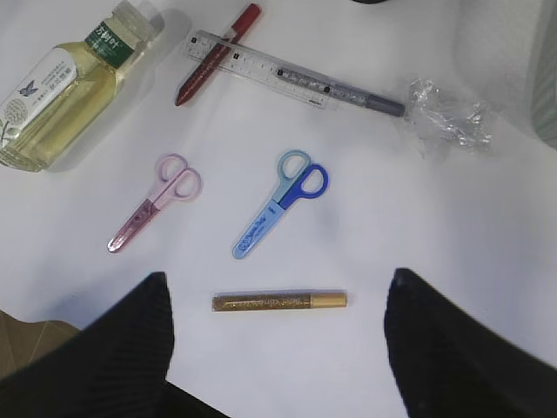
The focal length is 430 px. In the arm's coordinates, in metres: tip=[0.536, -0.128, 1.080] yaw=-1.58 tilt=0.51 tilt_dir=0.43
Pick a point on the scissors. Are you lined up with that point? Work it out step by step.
Scissors: at (291, 191)
Spot straight below the gripper: (341, 227)
Gap right in the image ~ -0.048 m
Gap up in the image ~ 0.036 m
Image right, in the arm's axes = (cos(yaw), sin(yaw)) = (cos(-1.58), sin(-1.58)) = (-0.009, -1.000)
Image up, in the arm's axes = (-sin(yaw), cos(yaw)) = (1.000, -0.009)
Move = gap right * image right + gap up * image up = -0.048 * (-0.009, -1.000) + 0.036 * (1.000, -0.009) = (0.036, 0.048) m
New position = tip + move = (0.536, -0.128) + (0.036, 0.048) = (0.572, -0.080) m
Length of the move = sqrt(0.036**2 + 0.048**2) = 0.060 m
Lined up (within 0.02 m)? 0.060 >= 0.02, so no
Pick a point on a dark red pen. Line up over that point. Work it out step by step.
Dark red pen: at (246, 19)
Spot straight below the gripper: (341, 227)
Gap right in the image ~ -0.094 m
Gap up in the image ~ 0.211 m
Image right, in the arm's axes = (cos(yaw), sin(yaw)) = (cos(-1.58), sin(-1.58)) = (-0.009, -1.000)
Image up, in the arm's axes = (-sin(yaw), cos(yaw)) = (1.000, -0.009)
Move = gap right * image right + gap up * image up = -0.094 * (-0.009, -1.000) + 0.211 * (1.000, -0.009) = (0.212, 0.092) m
New position = tip + move = (0.536, -0.128) + (0.212, 0.092) = (0.748, -0.036) m
Length of the move = sqrt(0.212**2 + 0.092**2) = 0.231 m
Already lined up (within 0.02 m)? 0.231 >= 0.02, so no
